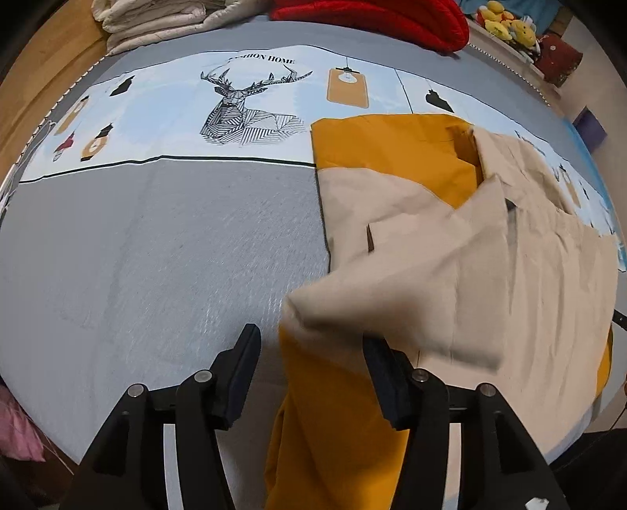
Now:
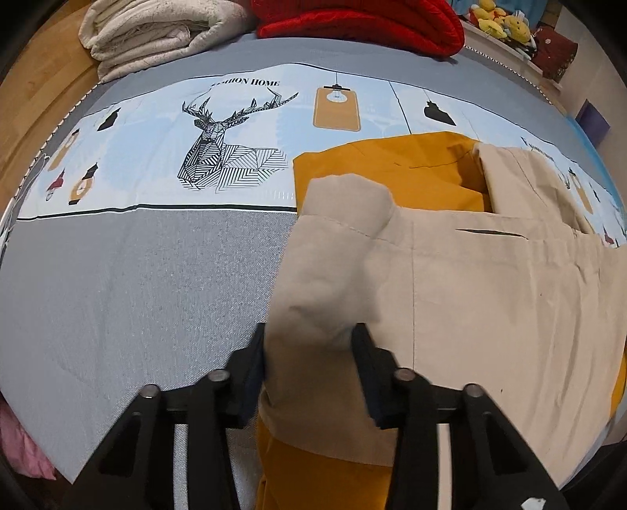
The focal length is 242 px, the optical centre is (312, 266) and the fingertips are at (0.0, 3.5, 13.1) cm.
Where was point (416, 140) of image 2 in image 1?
[417, 119]
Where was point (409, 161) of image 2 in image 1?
[411, 135]
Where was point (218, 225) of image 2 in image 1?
[242, 174]
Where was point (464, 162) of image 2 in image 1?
[460, 140]
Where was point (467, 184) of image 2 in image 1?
[461, 157]
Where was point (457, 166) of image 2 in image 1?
[454, 144]
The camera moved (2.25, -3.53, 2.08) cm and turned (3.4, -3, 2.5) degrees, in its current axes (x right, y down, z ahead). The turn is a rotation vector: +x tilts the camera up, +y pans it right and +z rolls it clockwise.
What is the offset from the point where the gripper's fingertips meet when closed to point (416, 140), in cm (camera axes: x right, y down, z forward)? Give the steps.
Same point in image 1: (417, 119)
Lens distortion: too large to triangulate
Estimated depth ≈ 22.1 cm
Right of the camera ≈ 11.3 cm
Down from the camera ≈ -13.7 cm
From the fingertips = (right, down, depth) − fingertips = (11.3, -13.7, 22.1) − (0.0, 3.5, 13.1) = (11.3, -17.2, 9.0) cm
Between the fingers? no
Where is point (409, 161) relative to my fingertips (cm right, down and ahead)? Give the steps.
Same point in image 1: (411, 135)
Lens distortion: too large to triangulate
Estimated depth ≈ 21.5 cm
Right of the camera ≈ 9.8 cm
Down from the camera ≈ -10.7 cm
From the fingertips = (right, down, depth) − fingertips = (9.8, -10.7, 21.5) − (0.0, 3.5, 13.1) = (9.8, -14.2, 8.4) cm
Between the fingers? no
